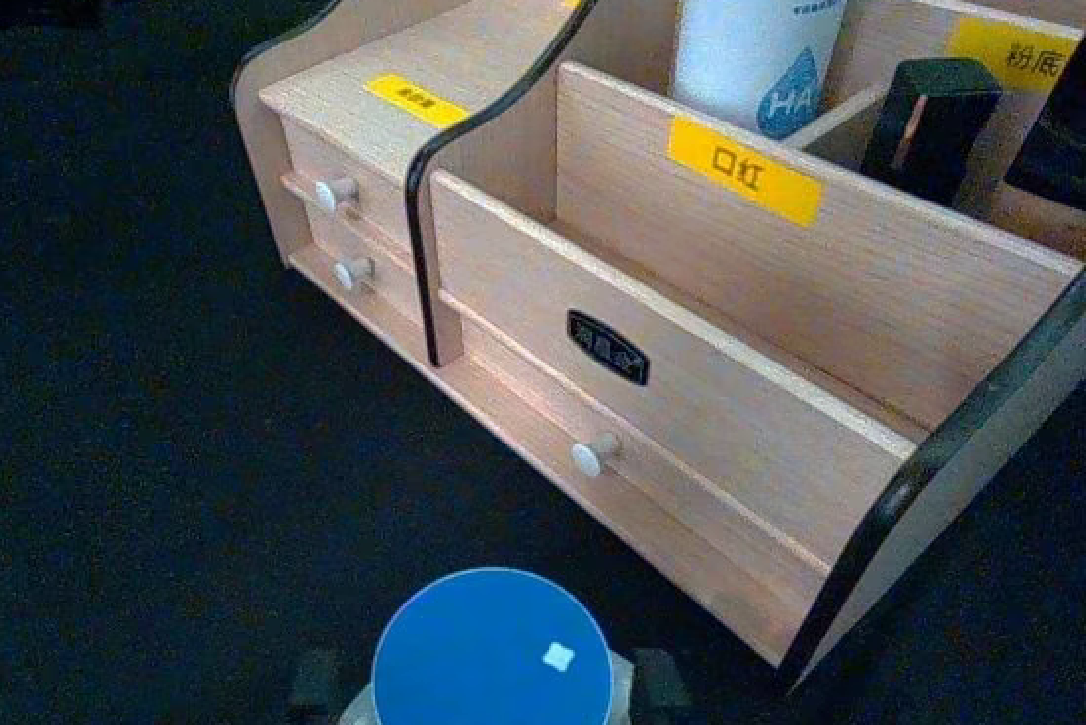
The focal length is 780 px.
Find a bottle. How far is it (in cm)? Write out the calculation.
Pixel: (763, 14)
Endpoints: (679, 26), (831, 49)
Apparent size = √((831 - 679)² + (49 - 26)²) = 154 px
True size ≈ 4.3 cm
Distance = focal length · true size / apparent size = 780 · 4.3 / 154 = 21.8 cm
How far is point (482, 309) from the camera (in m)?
0.262
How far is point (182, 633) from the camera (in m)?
0.246
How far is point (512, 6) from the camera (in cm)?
34.1
